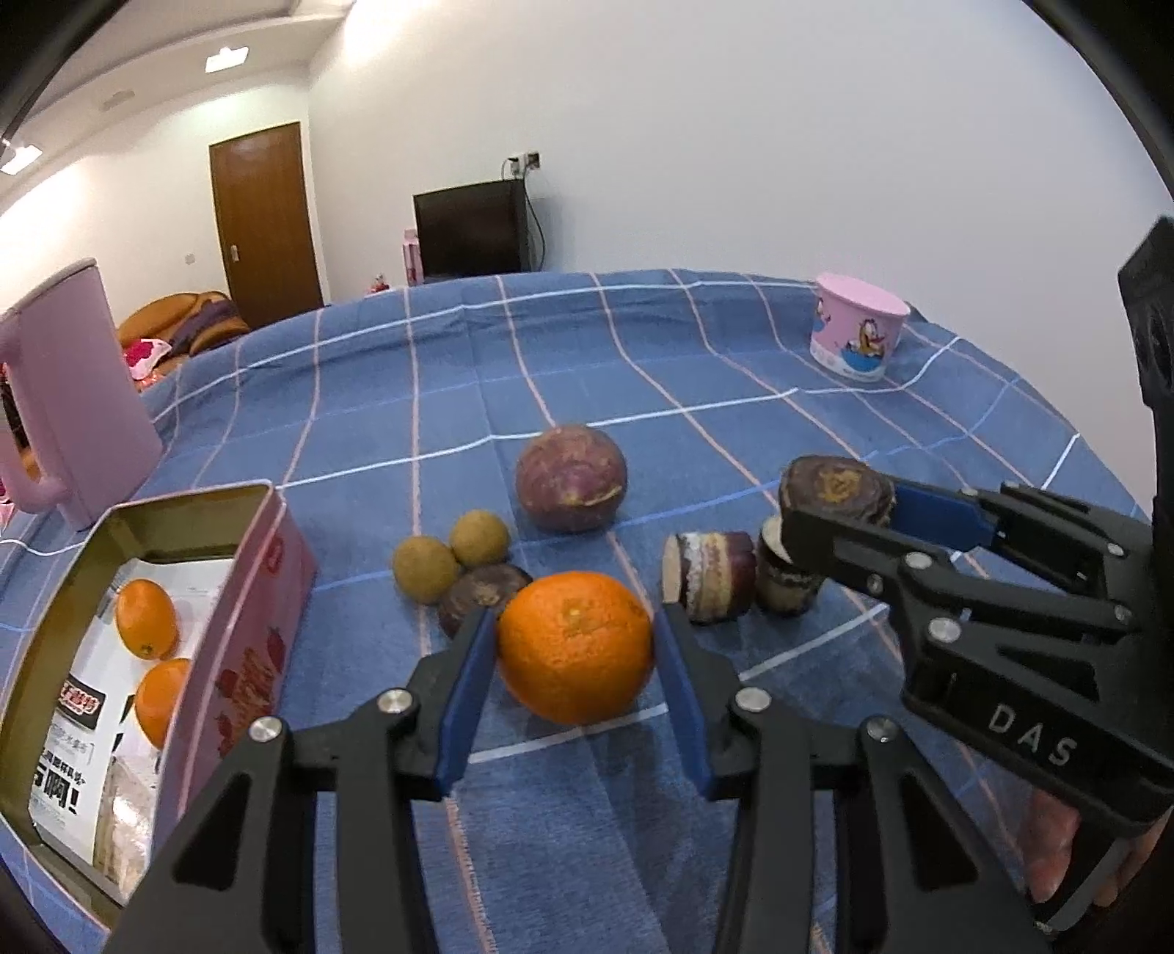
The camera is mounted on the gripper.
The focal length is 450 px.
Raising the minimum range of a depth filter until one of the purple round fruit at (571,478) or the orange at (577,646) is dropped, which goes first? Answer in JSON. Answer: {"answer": "the orange"}
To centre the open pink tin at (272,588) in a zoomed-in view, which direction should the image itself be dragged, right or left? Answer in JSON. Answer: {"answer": "right"}
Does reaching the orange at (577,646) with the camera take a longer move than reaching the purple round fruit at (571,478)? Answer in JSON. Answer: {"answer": "no"}
